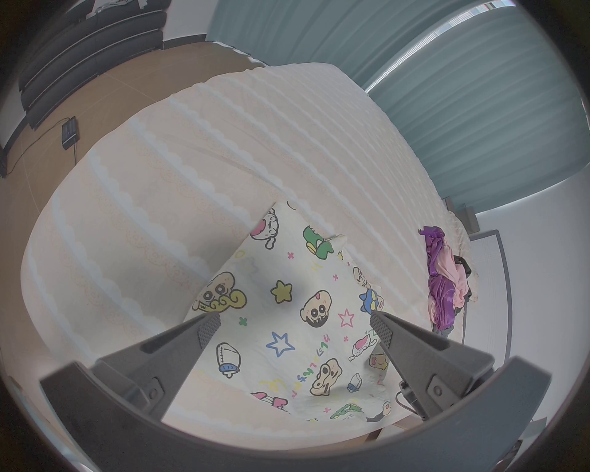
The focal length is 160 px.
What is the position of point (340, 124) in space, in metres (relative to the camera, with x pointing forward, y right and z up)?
(0.388, 0.131, 0.316)

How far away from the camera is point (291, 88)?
332mm

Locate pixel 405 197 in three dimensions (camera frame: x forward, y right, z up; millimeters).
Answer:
(487, 395, 138)

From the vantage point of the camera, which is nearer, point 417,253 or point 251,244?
point 251,244

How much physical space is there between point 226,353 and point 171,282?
8.8 centimetres

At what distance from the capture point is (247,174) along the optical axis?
0.684ft

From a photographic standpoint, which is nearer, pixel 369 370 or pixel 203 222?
pixel 203 222

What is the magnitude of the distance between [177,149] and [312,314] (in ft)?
0.870

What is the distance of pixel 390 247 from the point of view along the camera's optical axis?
34.5 centimetres

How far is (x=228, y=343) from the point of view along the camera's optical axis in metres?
0.113

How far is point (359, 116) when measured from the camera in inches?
19.46

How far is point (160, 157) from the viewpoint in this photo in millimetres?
153

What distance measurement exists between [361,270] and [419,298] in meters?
0.302

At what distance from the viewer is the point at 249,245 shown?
0.544 feet

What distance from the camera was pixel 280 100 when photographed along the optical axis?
11.53 inches

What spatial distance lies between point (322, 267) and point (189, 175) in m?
0.200

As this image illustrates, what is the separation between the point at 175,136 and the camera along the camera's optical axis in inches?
6.57

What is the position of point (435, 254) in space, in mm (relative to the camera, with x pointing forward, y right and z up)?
(466, 521, -69)

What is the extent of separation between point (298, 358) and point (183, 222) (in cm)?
19.0

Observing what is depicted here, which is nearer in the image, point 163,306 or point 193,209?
point 163,306

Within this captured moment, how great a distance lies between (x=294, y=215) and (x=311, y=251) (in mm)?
51

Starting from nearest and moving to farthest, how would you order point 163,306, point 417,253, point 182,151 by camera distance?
point 163,306, point 182,151, point 417,253

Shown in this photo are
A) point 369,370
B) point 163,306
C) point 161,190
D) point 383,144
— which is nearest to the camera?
point 163,306
